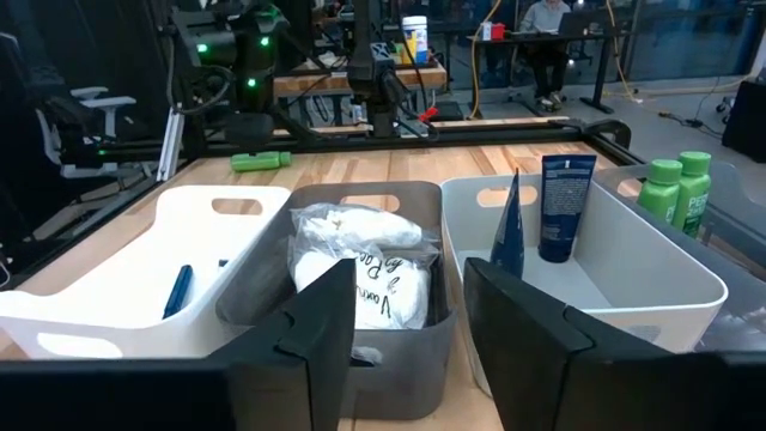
Which way, left or right, should you tell someone standing behind the camera and facing the same way to turn so the white tray near (108, 299) is straight ahead?
A) right
B) left
-> B
Is the dark tube near (561, 204) inside a full-height crop that spans from the image's left edge to the gripper?
A) yes
B) no
-> B
